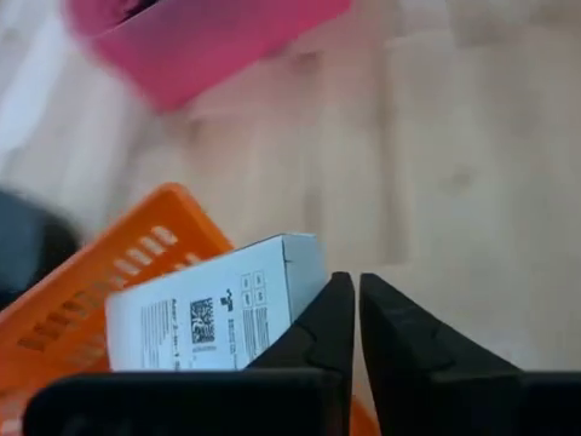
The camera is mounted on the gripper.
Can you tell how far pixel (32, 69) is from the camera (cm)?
42.4 cm
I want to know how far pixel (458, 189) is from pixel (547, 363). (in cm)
10.5 cm
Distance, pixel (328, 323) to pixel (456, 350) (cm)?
2.3 cm
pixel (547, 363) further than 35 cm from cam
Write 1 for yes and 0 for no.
0
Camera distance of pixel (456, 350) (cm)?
6.2 cm
